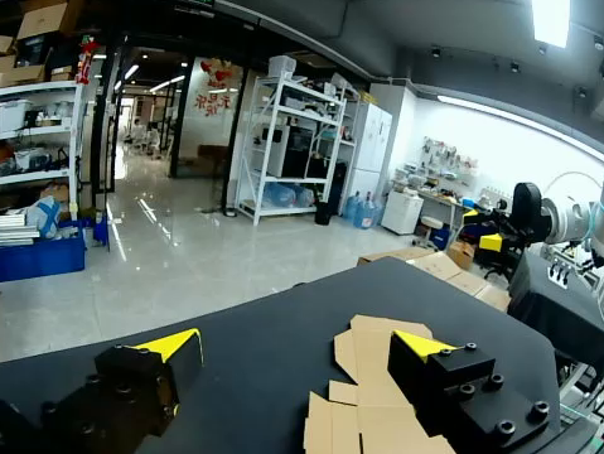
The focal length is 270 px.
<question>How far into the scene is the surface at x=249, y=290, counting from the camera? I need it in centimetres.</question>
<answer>184.8 centimetres</answer>
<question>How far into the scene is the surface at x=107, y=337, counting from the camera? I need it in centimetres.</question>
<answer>106.5 centimetres</answer>
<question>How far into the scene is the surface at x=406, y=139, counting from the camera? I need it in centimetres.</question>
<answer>458.0 centimetres</answer>
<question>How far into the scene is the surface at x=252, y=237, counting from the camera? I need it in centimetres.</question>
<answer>278.9 centimetres</answer>
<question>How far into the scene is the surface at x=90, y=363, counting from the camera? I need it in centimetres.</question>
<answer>24.8 centimetres</answer>
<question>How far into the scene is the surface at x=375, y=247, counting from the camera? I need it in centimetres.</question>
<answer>321.6 centimetres</answer>
